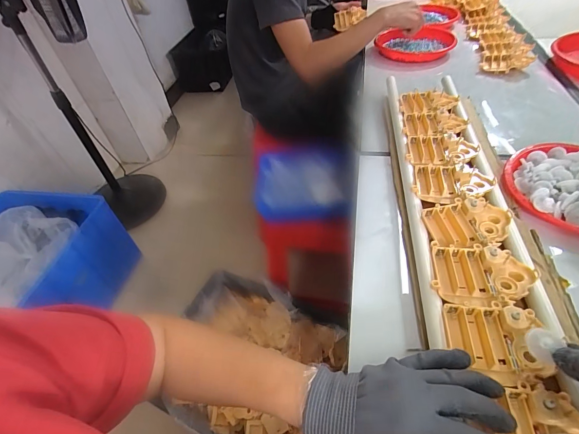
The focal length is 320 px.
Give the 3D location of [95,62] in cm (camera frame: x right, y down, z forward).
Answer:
(-86.3, -68.9, 143.8)

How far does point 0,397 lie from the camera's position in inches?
6.35

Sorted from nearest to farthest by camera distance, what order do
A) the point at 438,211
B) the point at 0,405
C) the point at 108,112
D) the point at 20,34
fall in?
the point at 0,405 → the point at 438,211 → the point at 20,34 → the point at 108,112

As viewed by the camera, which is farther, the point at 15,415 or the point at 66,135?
the point at 66,135

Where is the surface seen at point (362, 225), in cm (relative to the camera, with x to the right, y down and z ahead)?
(10.1, 1.1, 43.7)

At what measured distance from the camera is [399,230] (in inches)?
16.73

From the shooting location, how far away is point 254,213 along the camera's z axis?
1552mm

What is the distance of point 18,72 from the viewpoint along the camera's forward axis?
1.194 metres

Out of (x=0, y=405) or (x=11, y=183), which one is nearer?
(x=0, y=405)

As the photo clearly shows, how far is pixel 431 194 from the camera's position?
42.7 centimetres

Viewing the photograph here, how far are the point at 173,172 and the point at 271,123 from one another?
41.61 inches

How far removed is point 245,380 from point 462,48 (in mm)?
958

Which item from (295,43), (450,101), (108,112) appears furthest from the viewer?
(108,112)

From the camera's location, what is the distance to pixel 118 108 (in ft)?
5.465

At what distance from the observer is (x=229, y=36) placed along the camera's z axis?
0.961 meters

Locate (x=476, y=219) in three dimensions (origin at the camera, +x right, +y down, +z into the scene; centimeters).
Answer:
(22.8, 0.3, 38.2)

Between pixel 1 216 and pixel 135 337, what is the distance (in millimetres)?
1266

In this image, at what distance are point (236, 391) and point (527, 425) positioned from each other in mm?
244

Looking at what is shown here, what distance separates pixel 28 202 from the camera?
121.8cm

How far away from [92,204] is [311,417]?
1.224 metres

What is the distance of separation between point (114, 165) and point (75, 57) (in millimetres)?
495

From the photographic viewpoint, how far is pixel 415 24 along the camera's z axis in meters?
0.830
